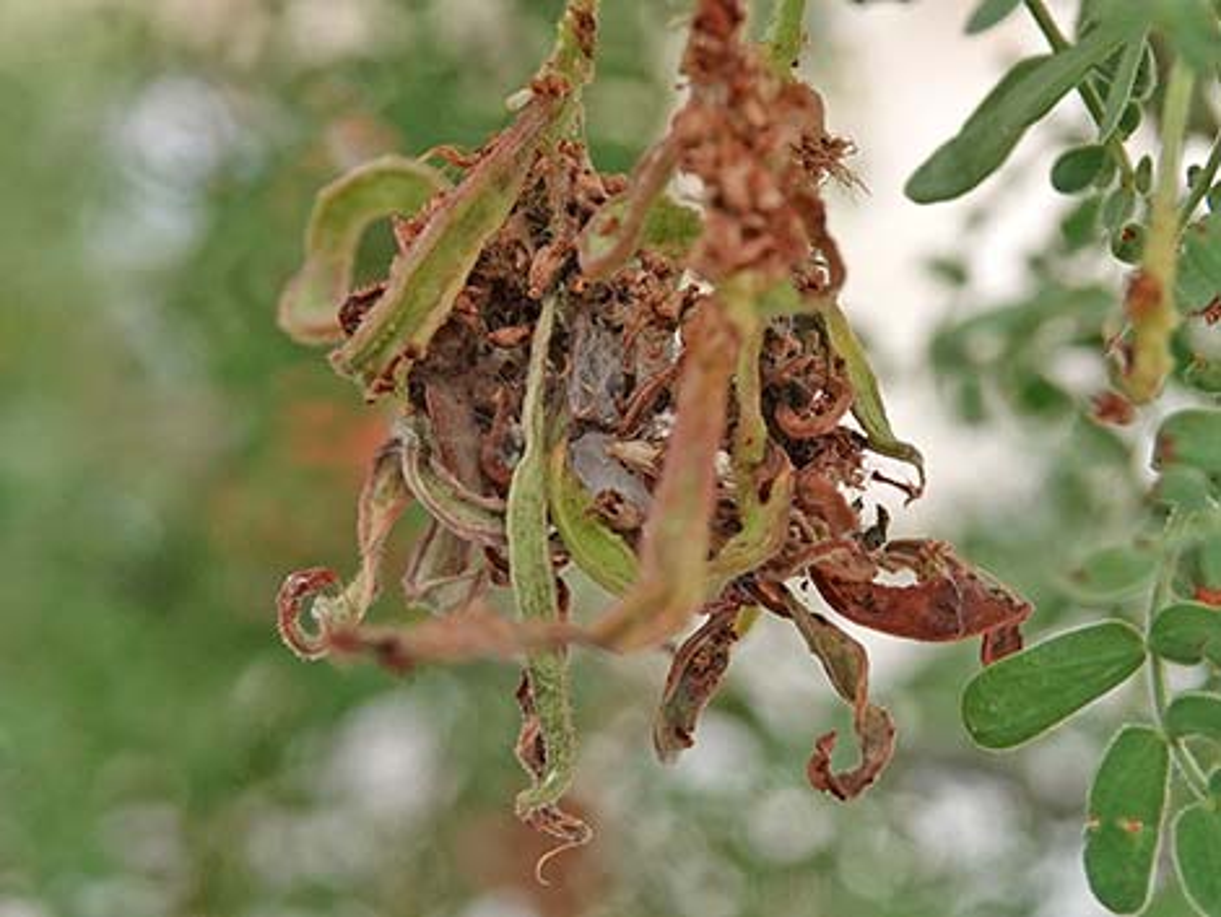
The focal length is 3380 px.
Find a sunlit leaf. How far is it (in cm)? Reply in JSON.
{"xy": [1014, 113], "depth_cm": 35.1}
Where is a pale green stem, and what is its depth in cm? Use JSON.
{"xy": [1159, 671], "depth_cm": 36.6}
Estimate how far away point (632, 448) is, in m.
0.333
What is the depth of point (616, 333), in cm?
34.0
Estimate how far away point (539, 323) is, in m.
0.339
